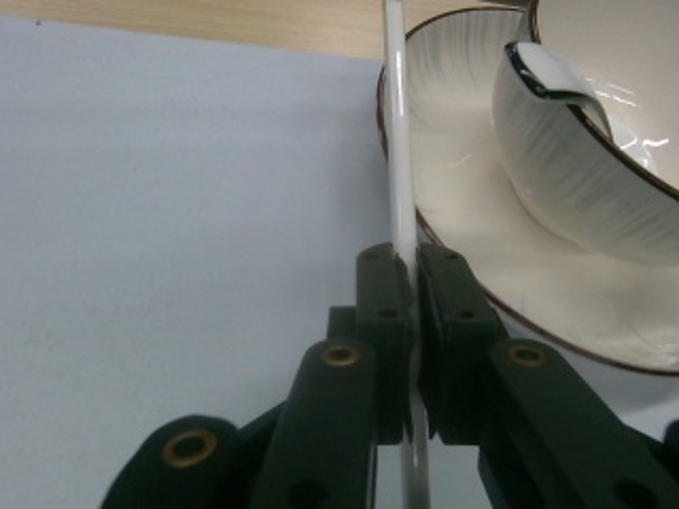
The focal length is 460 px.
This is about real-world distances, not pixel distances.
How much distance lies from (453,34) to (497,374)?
0.621 ft

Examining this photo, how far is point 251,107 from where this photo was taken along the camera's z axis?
194 mm

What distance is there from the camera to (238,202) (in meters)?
0.170

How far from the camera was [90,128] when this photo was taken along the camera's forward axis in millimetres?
171

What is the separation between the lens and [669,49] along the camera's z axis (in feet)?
0.566

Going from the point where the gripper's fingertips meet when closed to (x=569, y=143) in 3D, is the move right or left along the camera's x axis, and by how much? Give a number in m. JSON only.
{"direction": "right", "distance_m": 0.049}

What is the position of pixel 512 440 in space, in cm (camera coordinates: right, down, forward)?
(2.3, 2.4, 5.9)

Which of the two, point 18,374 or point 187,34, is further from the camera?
point 187,34

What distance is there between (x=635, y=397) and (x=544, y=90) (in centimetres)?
13.1

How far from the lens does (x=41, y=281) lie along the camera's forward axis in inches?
5.57

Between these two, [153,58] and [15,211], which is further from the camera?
[153,58]

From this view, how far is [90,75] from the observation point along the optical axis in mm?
182

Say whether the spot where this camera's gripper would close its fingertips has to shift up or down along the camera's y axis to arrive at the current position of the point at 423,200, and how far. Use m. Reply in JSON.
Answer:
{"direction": "up", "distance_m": 0.028}

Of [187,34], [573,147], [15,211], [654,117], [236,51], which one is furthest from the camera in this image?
[187,34]

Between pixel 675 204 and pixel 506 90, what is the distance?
6.1 cm

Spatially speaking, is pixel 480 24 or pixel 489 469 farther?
pixel 480 24

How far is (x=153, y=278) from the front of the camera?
0.149 metres

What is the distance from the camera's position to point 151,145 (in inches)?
6.84

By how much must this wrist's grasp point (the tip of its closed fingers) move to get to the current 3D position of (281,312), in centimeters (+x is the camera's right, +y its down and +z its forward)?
(-3.5, 1.3, 4.1)

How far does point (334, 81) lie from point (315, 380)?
0.588 feet

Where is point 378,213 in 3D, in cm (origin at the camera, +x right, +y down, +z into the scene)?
(1.6, -1.6, 18.1)

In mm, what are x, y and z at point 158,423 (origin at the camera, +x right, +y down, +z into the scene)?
(-50, 47, 130)

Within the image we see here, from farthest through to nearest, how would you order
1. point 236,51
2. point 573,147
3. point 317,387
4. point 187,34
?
point 187,34 > point 236,51 > point 573,147 > point 317,387

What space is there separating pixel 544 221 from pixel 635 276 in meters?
0.057

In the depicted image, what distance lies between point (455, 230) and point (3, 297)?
151 mm

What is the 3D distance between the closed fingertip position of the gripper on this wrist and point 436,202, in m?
0.080

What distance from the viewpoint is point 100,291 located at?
0.472 ft
